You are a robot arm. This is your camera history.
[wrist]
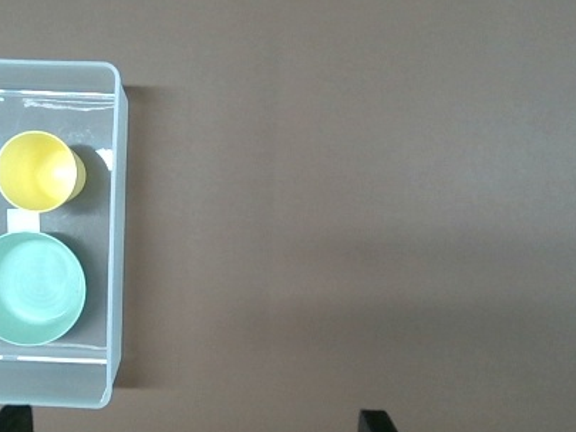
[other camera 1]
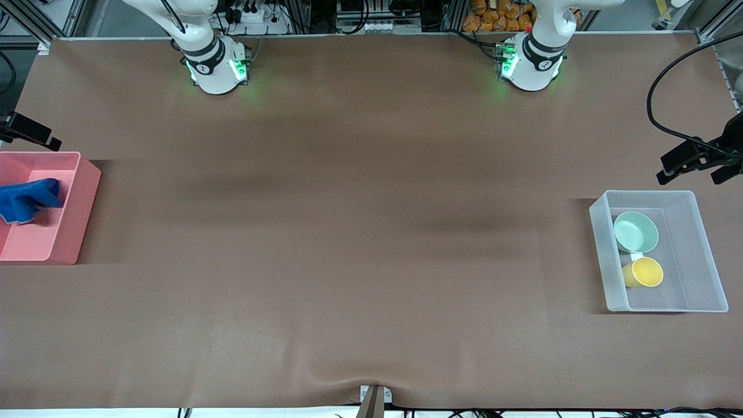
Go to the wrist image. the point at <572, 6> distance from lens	25.3 inches
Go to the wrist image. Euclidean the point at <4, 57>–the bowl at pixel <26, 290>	10.1 inches
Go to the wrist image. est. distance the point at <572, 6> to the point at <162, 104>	18.2 inches
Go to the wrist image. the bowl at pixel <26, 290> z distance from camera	22.8 inches
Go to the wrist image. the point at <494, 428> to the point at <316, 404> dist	8.2 inches
